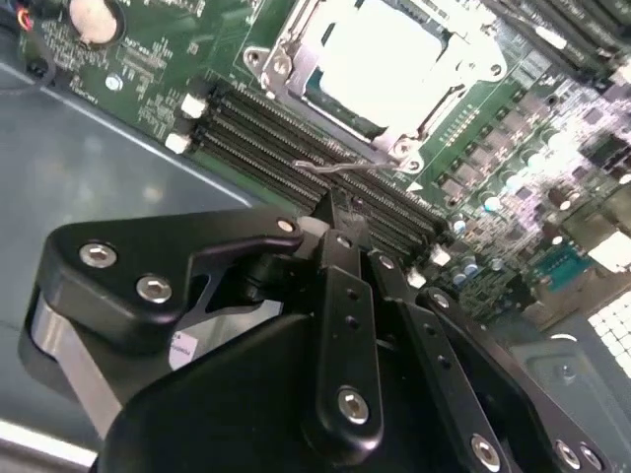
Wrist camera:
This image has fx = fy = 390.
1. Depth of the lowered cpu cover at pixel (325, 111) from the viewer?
7.3 in.
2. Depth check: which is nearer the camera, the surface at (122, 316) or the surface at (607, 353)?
The surface at (122, 316).
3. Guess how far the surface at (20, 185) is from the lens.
8.3 in.
